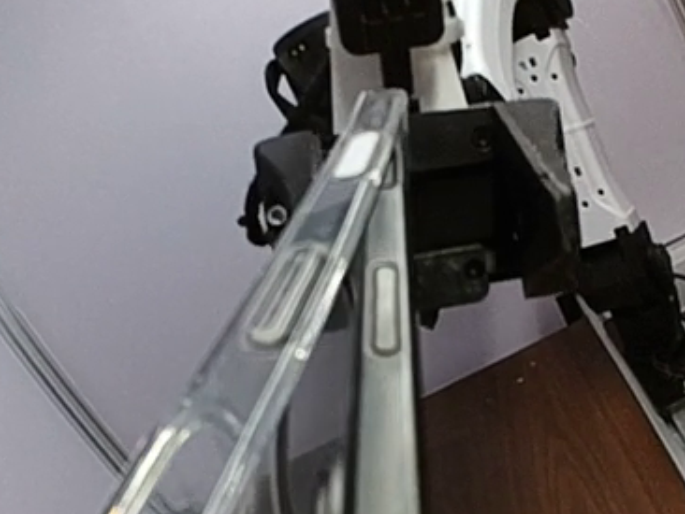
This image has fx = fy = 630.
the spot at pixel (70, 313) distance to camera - 882 millimetres.
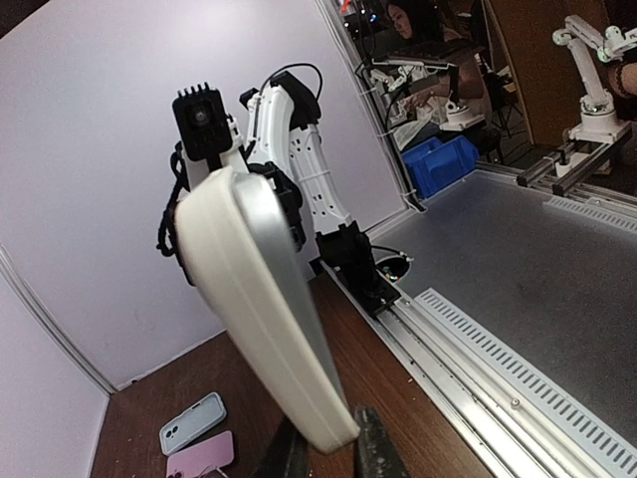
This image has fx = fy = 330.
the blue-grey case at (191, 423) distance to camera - 531 millimetres.
